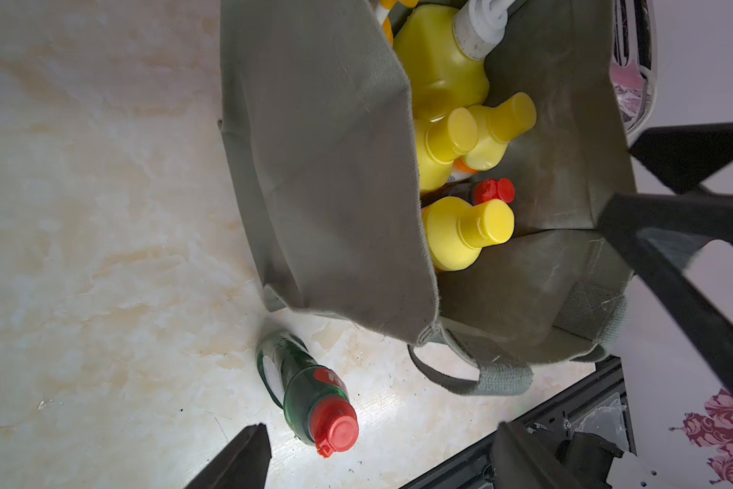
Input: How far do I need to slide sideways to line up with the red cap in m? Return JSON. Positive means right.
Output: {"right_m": -0.027}
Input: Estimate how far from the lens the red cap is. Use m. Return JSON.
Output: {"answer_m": 0.193}
